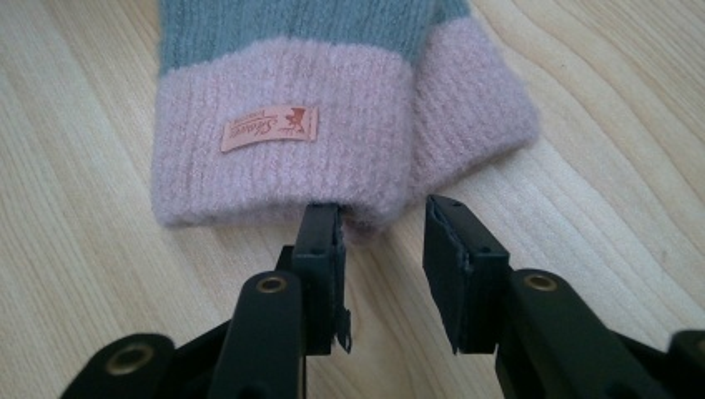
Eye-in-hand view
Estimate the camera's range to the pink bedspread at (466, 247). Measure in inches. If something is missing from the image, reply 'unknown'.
unknown

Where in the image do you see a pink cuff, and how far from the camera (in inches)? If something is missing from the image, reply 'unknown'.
(283, 150), 4.1in

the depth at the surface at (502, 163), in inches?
Its depth is about 5.2in.

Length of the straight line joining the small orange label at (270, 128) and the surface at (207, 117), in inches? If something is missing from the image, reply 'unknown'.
About 1.0in apart.

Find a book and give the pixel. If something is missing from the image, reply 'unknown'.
unknown

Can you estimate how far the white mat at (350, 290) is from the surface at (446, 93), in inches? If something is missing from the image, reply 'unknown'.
unknown

